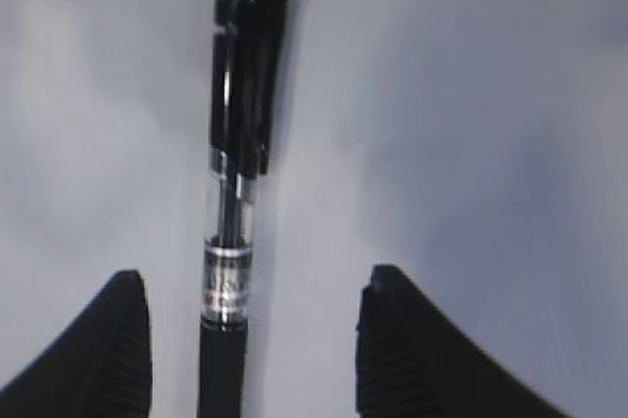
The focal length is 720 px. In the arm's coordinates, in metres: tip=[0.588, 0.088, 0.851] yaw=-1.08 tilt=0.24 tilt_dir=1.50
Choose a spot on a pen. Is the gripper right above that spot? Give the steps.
Pen: pixel (235, 255)
Spot straight below the gripper: (291, 174)
Error right in the picture ~ -0.012 m
Error up in the picture ~ -0.016 m
Picture right, in the arm's axes = (cos(yaw), sin(yaw)) = (cos(-1.08), sin(-1.08)) = (0.471, -0.882)
Picture up, in the arm's axes = (-sin(yaw), cos(yaw)) = (0.882, 0.471)
Move = error right * picture right + error up * picture up = -0.012 * (0.471, -0.882) + (-0.016) * (0.882, 0.471) = (-0.020, 0.003) m
New position = tip + move = (0.588, 0.088) + (-0.020, 0.003) = (0.568, 0.091) m
Distance to move = sqrt((-0.020)**2 + 0.003**2) = 0.02022 m
Lined up (within 0.02 m)? 0.02022 >= 0.02, so no
